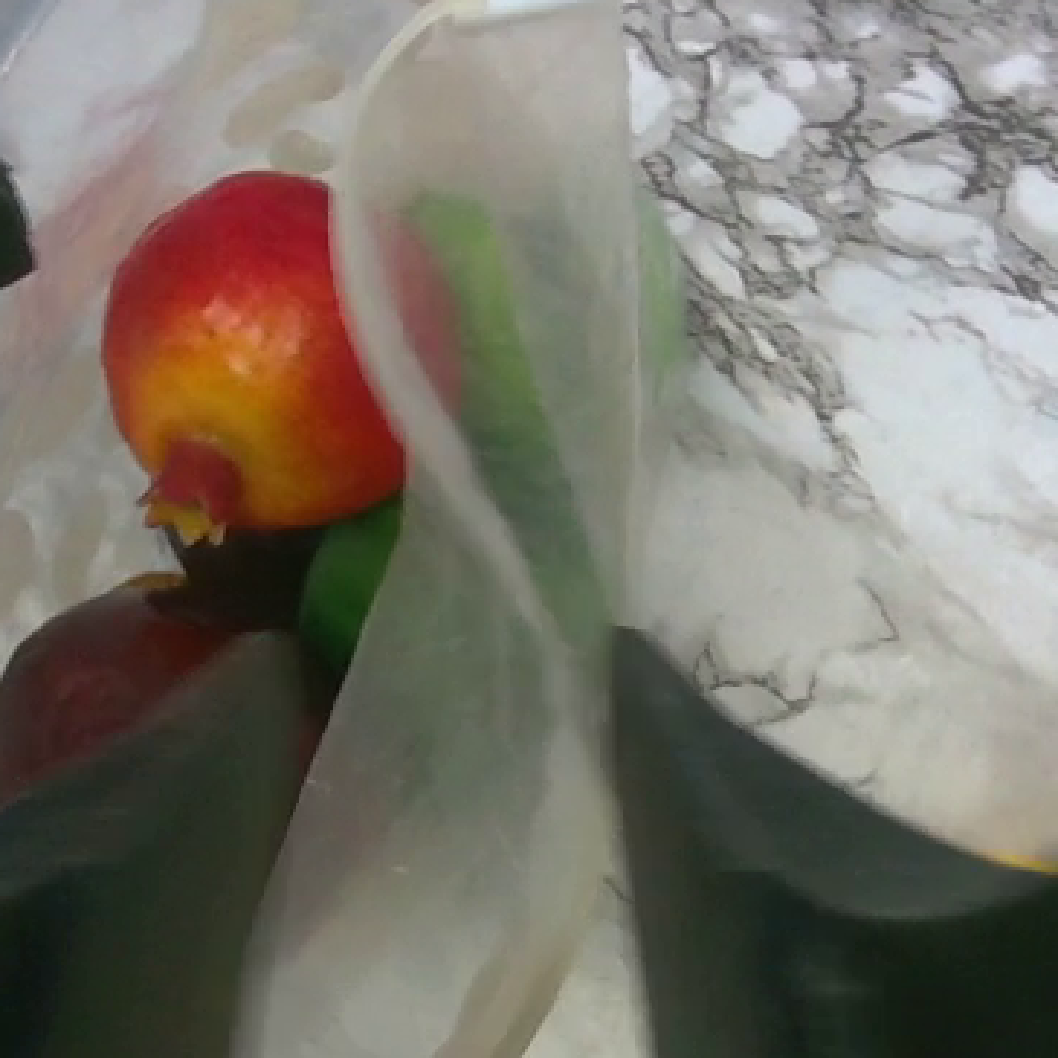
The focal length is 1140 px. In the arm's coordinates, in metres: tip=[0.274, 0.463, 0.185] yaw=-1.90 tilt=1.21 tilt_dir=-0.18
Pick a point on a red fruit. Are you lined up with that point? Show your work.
Red fruit: pixel (242, 401)
Spot straight below the gripper: (699, 765)
Offset right in the picture ≈ -0.052 m
Offset up in the picture ≈ 0.055 m
Picture right, in the arm's axes = (cos(yaw), sin(yaw)) = (cos(-1.90), sin(-1.90)) = (-0.323, -0.946)
Picture up, in the arm's axes = (-sin(yaw), cos(yaw)) = (0.946, -0.323)
Move = offset right × picture right + offset up × picture up = -0.052 × (-0.323, -0.946) + 0.055 × (0.946, -0.323) = (0.069, 0.031) m
New position = tip + move = (0.274, 0.463) + (0.069, 0.031) = (0.343, 0.494) m
Distance to move = √(0.069² + 0.031²) = 0.076 m
Lined up (within 0.02 m)? 0.076 ≥ 0.02, so no
